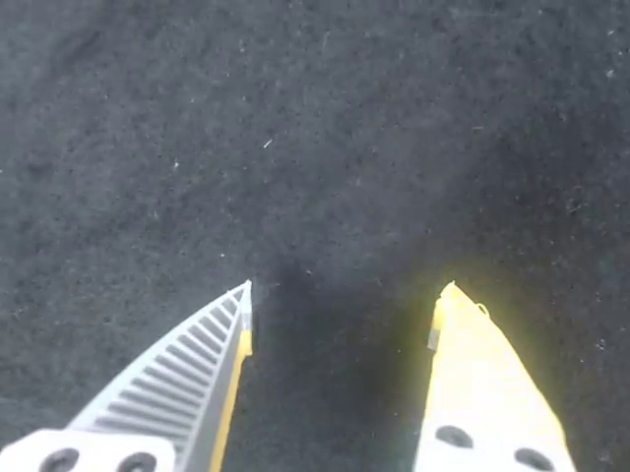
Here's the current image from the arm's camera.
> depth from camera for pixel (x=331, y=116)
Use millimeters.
125
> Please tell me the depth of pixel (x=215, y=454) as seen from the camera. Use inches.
3.3
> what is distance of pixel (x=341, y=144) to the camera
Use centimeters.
12.7
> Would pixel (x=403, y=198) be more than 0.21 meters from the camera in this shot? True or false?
false
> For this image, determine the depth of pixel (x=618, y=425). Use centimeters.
15.4
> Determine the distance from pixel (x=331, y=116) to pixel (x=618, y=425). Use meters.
0.145
